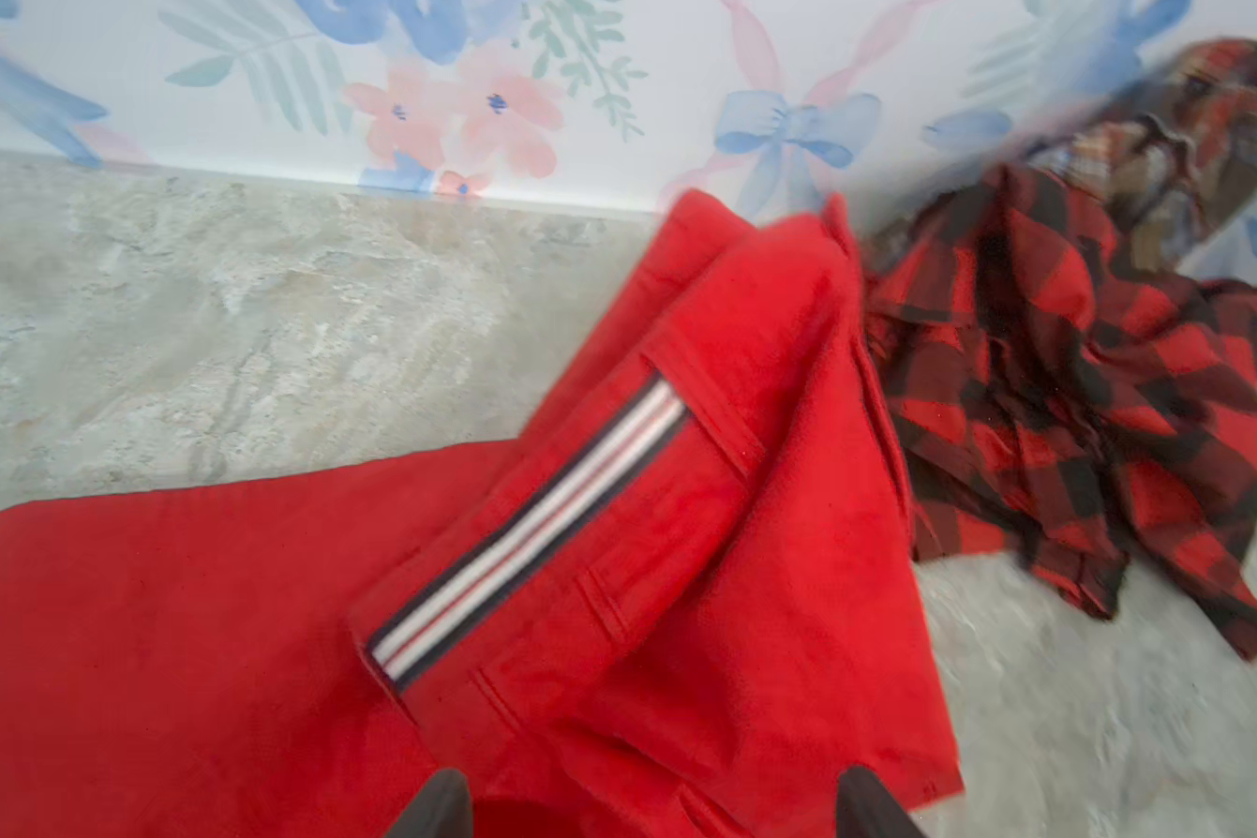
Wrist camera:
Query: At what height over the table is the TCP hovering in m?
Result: 0.218
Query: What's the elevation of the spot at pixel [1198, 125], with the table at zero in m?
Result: 0.164
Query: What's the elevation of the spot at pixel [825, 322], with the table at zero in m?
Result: 0.184
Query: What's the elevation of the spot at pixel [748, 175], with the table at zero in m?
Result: 0.027
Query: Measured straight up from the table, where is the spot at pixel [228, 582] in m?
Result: 0.035
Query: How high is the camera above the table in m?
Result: 0.321
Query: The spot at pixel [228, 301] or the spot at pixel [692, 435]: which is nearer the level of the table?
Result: spot at pixel [228, 301]
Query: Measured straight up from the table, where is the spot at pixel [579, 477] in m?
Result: 0.147
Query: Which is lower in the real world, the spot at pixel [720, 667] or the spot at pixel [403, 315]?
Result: spot at pixel [403, 315]
